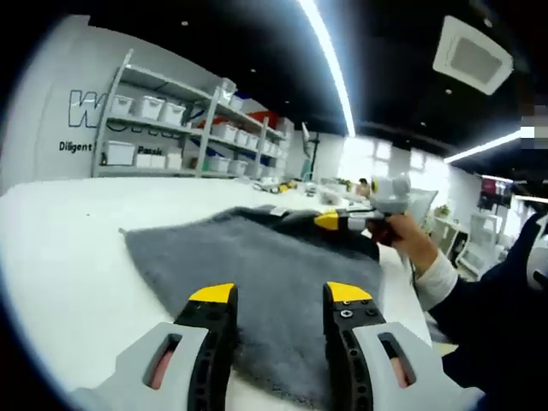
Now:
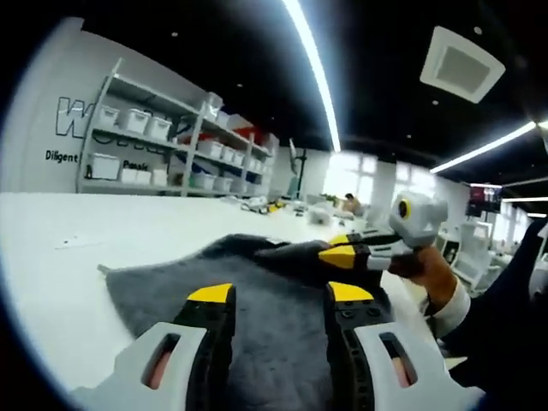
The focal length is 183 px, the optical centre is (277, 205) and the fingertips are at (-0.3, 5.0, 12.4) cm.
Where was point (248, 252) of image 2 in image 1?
[254, 218]
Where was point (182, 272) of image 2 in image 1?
[194, 233]
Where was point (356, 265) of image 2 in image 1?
[340, 226]
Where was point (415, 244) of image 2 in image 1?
[384, 210]
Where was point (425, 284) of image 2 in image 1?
[405, 250]
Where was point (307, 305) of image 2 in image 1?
[305, 265]
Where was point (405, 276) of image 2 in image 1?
[389, 243]
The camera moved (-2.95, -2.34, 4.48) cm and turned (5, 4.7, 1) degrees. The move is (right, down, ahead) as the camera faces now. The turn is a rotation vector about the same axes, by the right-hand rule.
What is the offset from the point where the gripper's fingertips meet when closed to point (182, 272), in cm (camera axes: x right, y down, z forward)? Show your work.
In image 1: (194, 233)
Lens distortion: too large to triangulate
Estimated depth ≈ 23.3 cm
Right of the camera ≈ -14.1 cm
Down from the camera ≈ 10.0 cm
From the fingertips = (right, down, depth) - fingertips = (-14.1, 10.0, 23.3) - (-0.3, 5.0, 12.4) = (-13.8, 5.0, 10.9) cm
Would the fingertips close on that exact spot? no
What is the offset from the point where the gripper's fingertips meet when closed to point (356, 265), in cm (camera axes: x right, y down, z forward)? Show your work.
In image 1: (340, 226)
Lens distortion: too large to triangulate
Estimated depth ≈ 20.7 cm
Right of the camera ≈ 10.0 cm
Down from the camera ≈ 7.5 cm
From the fingertips = (right, down, depth) - fingertips = (10.0, 7.5, 20.7) - (-0.3, 5.0, 12.4) = (10.3, 2.5, 8.3) cm
Would the fingertips close on that exact spot? no
